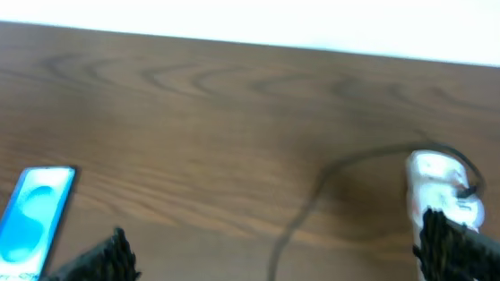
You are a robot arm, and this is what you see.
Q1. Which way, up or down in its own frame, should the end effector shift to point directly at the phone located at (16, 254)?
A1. down

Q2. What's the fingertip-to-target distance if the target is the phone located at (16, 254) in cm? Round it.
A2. 42

